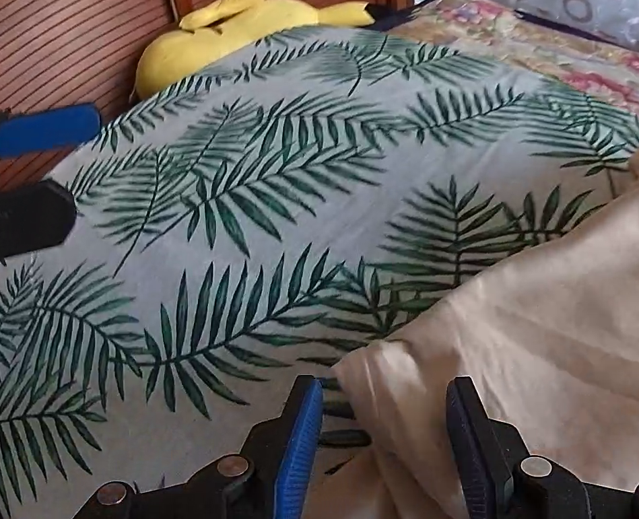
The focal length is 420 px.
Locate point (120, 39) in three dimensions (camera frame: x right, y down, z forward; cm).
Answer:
(-43.2, -45.9, 71.9)

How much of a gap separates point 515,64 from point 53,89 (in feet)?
3.725

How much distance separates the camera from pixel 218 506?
0.065 metres

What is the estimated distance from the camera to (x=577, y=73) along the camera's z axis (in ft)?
3.056

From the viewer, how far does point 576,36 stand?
3.461 ft

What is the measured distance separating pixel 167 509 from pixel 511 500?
0.068m

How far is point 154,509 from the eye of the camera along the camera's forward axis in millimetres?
68

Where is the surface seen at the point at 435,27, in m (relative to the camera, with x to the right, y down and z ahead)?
(0.335, -0.733, 1.127)

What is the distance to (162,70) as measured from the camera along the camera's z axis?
2.244 feet

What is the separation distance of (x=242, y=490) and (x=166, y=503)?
0.055 feet

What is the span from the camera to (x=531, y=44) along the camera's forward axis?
105.3 centimetres

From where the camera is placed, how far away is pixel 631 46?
131.4cm

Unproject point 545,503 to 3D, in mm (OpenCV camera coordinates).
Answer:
(39, 44, 57)

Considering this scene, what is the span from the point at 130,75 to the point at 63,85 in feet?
0.517

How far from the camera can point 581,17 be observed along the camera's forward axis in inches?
55.85

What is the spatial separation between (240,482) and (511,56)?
4.174 feet

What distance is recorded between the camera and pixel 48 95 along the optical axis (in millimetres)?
658
